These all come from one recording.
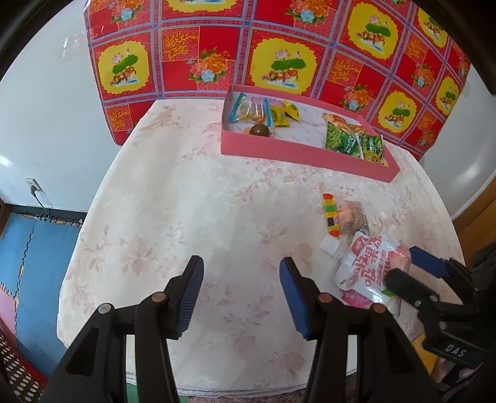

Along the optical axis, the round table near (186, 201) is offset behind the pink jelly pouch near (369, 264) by 0.042 m.
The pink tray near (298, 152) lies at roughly 0.210 m from the camera.
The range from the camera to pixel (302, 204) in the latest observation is 0.191 m.
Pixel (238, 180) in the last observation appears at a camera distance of 0.199 m.
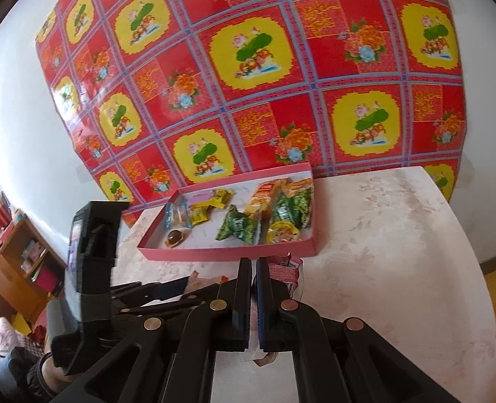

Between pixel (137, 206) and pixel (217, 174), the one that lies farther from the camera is pixel (137, 206).
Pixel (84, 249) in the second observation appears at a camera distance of 0.095 m.
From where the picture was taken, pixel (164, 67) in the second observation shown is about 0.277 m away.
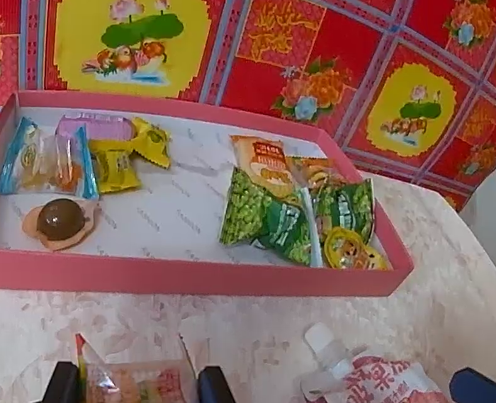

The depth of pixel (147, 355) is 0.167 m.
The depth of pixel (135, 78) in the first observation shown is 0.248 m.
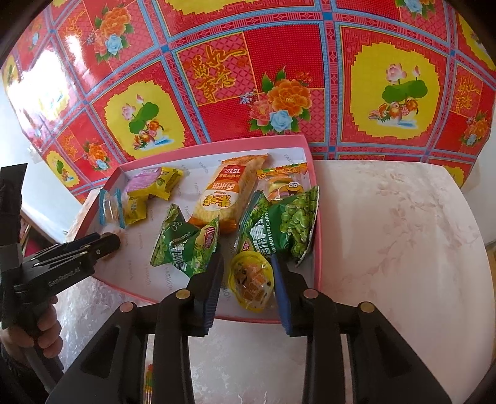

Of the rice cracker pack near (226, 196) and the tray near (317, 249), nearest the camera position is the tray.
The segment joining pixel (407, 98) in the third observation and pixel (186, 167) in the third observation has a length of 0.252 m.
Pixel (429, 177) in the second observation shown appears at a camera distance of 0.235 m.
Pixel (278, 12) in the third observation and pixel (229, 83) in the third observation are 0.076 m apart.
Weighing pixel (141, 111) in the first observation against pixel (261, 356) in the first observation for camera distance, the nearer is pixel (261, 356) in the first observation.
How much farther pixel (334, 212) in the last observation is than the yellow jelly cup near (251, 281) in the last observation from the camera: 0.043 m.
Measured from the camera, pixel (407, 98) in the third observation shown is 0.378 m away.
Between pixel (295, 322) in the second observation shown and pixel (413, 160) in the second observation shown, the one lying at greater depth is pixel (413, 160) in the second observation shown.
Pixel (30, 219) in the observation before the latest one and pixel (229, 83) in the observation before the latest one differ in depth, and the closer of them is pixel (30, 219) in the observation before the latest one.
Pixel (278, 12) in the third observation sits 0.288 m from the camera.
